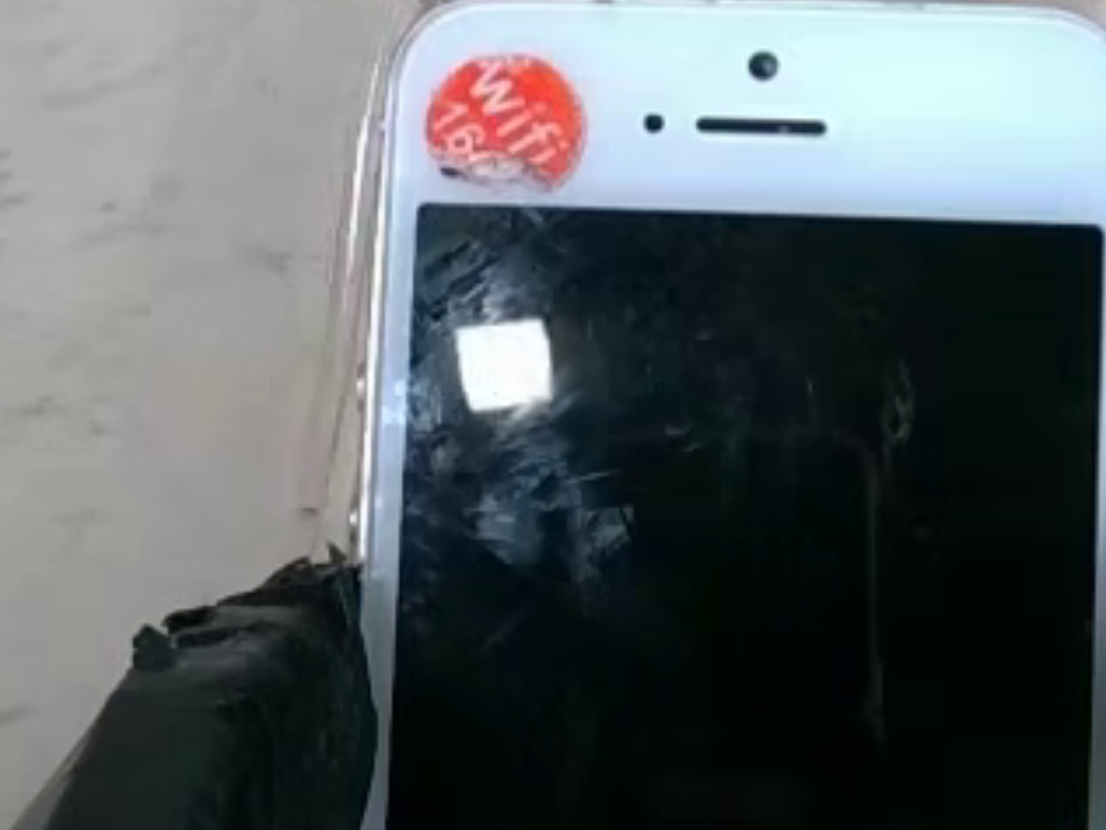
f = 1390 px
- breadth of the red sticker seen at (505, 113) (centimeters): 1.1
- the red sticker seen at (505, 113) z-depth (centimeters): 9.8
